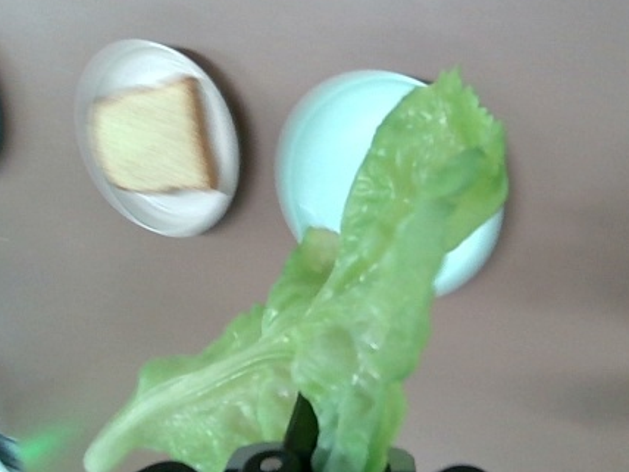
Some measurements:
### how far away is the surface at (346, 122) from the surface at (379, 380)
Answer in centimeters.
37.4

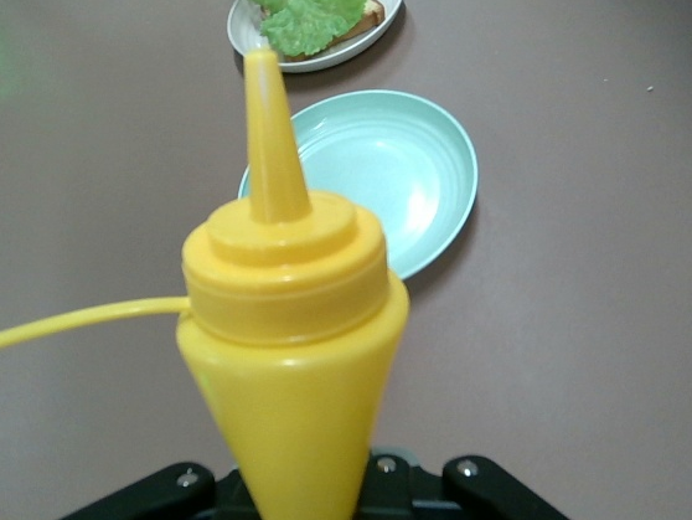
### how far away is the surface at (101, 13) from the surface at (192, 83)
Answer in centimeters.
24.5

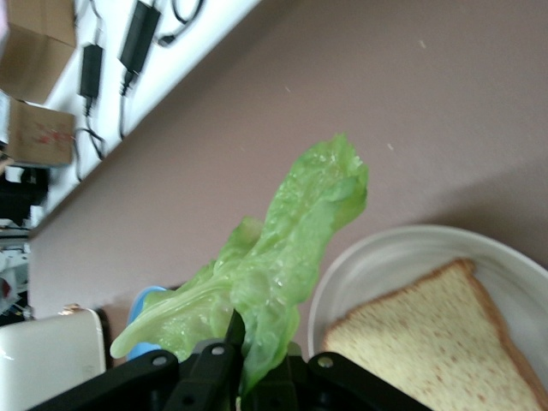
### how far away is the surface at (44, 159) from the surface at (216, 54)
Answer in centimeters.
58.5

